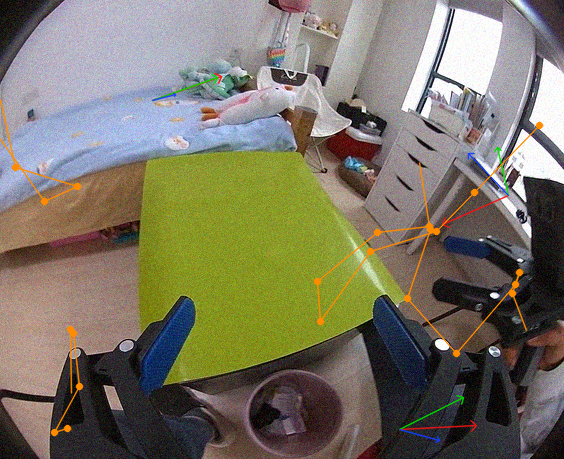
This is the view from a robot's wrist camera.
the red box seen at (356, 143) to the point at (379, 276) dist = 150 centimetres
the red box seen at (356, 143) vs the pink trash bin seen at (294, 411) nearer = the pink trash bin
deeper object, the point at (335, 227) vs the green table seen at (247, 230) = the point at (335, 227)
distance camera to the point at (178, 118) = 75 centimetres
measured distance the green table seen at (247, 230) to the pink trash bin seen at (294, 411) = 50 centimetres
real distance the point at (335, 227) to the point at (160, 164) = 50 centimetres
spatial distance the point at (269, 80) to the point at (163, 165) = 112 centimetres
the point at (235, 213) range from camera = 44 centimetres
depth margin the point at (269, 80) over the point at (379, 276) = 77 centimetres
